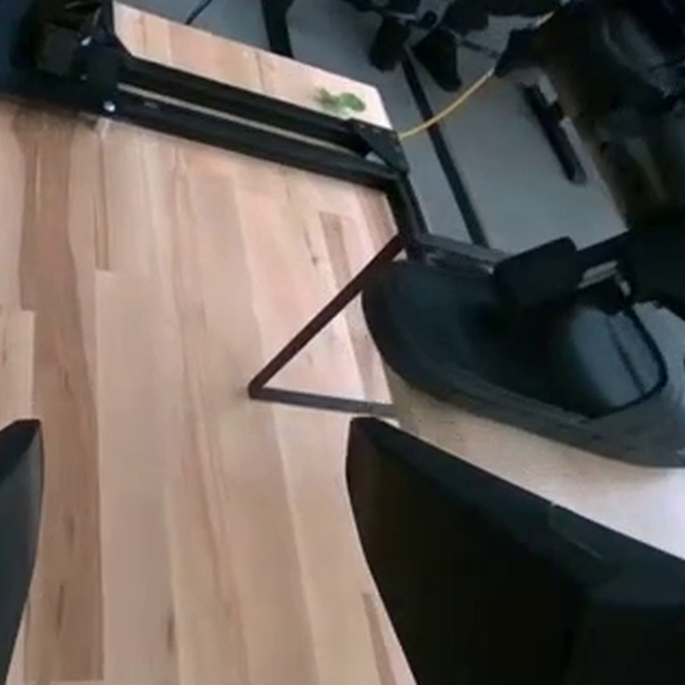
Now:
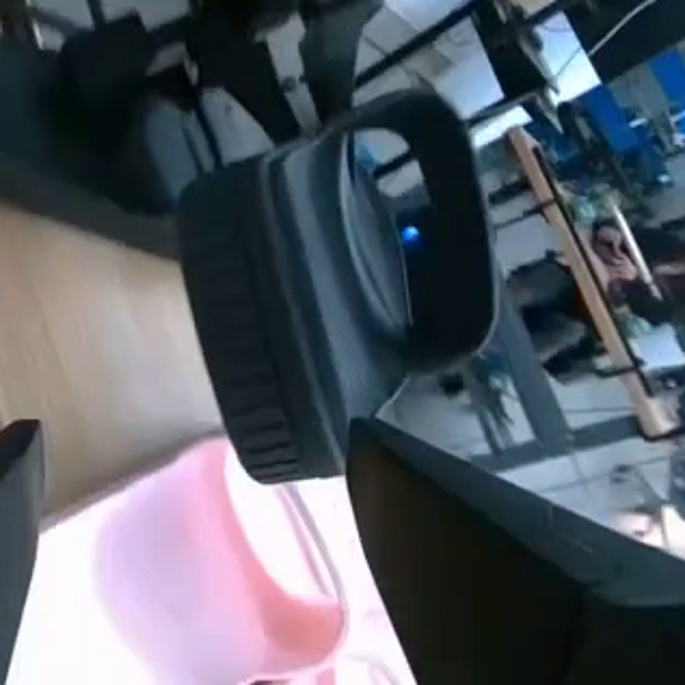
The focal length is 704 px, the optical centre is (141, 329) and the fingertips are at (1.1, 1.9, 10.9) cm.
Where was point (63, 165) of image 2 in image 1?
[502, 373]
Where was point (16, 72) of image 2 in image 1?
[450, 294]
